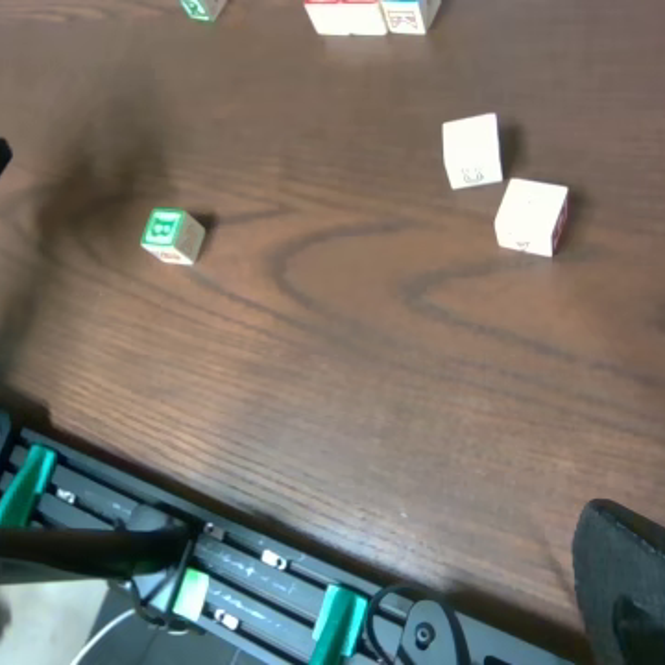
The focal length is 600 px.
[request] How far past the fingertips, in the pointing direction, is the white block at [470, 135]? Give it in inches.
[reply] 11.4 inches
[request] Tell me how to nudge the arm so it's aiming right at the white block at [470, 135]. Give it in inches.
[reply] Right: 4.4 inches and up: 1.2 inches
